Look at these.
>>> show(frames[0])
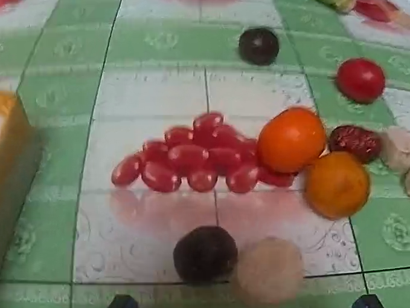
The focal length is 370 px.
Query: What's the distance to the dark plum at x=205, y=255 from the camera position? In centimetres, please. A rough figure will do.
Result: 14 cm
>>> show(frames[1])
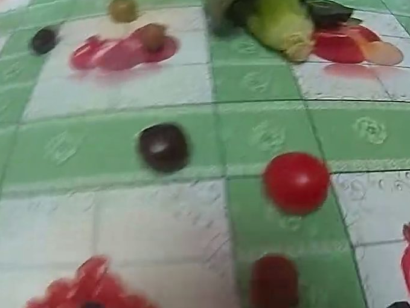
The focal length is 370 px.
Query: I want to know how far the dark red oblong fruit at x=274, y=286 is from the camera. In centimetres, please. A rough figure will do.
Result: 15 cm
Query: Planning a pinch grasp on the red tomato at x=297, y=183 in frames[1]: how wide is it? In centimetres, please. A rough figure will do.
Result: 3 cm
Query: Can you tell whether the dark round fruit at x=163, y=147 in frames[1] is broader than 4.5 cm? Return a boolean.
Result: false
